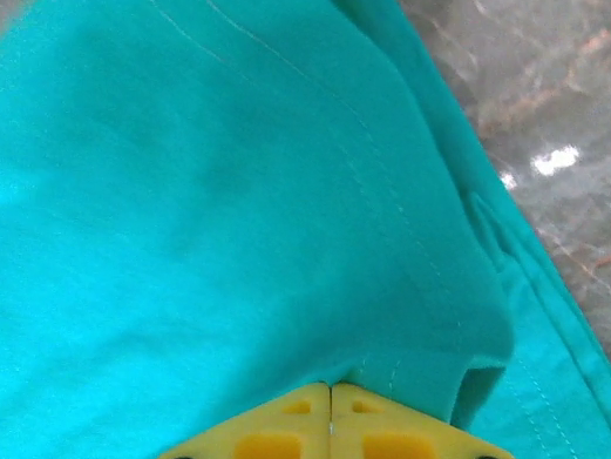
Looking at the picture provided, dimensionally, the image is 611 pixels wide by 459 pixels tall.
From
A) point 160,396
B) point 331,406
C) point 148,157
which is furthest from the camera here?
point 160,396

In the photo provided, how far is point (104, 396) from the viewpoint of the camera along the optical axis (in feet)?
0.444

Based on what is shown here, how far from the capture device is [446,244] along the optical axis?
92mm

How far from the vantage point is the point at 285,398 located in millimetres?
83

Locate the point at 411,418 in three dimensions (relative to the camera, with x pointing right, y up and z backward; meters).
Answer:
(0.017, -0.031, -0.074)

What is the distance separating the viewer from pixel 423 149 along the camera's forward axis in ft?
0.288

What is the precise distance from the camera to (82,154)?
0.333ft

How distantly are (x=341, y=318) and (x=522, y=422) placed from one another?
0.061 metres

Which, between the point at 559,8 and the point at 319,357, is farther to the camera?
the point at 319,357

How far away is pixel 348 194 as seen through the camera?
0.313 ft

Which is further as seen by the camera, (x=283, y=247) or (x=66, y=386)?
(x=66, y=386)

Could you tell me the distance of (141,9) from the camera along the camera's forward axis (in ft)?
0.290

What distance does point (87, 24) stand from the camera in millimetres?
90

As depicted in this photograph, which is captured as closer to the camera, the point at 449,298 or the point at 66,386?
the point at 449,298

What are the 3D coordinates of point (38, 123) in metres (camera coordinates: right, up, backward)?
(-0.056, 0.022, -0.099)

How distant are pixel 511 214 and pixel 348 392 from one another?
0.175 ft

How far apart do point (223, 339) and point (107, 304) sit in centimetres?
3.1

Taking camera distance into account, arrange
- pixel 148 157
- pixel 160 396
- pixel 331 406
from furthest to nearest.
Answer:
pixel 160 396 > pixel 148 157 > pixel 331 406

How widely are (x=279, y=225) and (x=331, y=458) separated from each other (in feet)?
0.172

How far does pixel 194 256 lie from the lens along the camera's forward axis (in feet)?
0.361

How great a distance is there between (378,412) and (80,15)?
9.1cm

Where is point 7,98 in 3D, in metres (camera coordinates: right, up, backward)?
(-0.061, 0.027, -0.097)

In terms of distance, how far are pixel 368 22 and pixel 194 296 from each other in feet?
0.244
